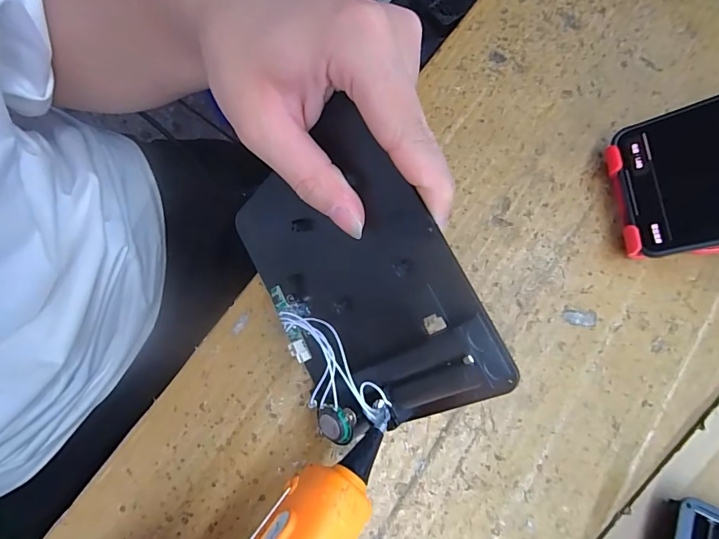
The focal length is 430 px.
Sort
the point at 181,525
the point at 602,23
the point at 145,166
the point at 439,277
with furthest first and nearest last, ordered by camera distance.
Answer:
the point at 145,166 → the point at 602,23 → the point at 181,525 → the point at 439,277

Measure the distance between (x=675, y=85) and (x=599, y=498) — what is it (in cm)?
26.1

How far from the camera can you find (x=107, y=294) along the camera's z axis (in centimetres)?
32.5

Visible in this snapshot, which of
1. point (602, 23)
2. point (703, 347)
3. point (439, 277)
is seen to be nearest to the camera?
point (439, 277)

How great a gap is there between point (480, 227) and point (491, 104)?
0.083 m

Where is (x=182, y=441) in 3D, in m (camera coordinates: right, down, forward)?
(-0.092, 0.090, 0.227)

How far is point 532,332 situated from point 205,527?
20.0 cm

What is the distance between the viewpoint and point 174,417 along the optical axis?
23.0 cm

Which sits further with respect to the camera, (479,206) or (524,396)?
(479,206)

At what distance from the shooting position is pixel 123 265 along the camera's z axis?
335 millimetres

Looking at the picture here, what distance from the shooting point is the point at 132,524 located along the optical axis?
218 mm

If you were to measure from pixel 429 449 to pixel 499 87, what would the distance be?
0.225 m

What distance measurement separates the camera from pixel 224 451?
0.227 metres

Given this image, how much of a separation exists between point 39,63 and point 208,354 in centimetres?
19.5

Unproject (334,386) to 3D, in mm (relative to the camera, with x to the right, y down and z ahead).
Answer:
(-12, 54, 200)

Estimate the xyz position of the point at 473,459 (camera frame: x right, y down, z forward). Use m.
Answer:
(0.060, 0.100, 0.228)

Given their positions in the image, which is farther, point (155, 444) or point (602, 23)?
point (602, 23)

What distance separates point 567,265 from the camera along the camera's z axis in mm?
254

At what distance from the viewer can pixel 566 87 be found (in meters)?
0.283

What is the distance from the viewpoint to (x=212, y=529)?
218mm

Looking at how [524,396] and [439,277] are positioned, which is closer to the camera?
[439,277]

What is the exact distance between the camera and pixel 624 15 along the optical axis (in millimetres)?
296

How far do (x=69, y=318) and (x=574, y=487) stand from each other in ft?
1.072
